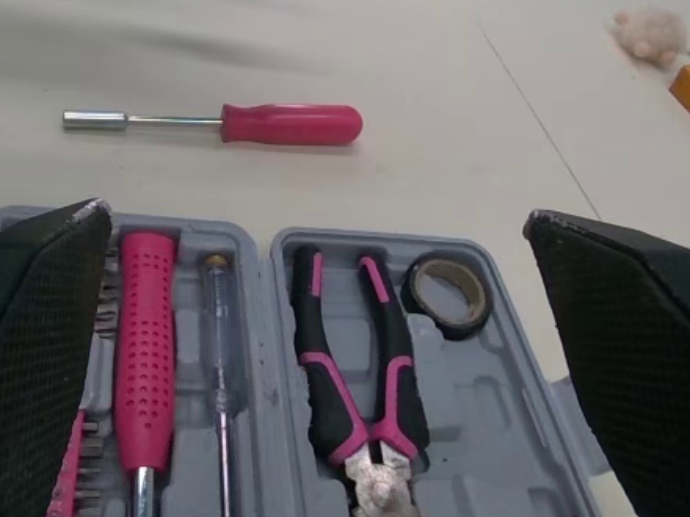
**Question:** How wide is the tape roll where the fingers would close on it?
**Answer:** 4.3 centimeters

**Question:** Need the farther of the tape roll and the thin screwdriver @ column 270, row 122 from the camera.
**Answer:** the thin screwdriver

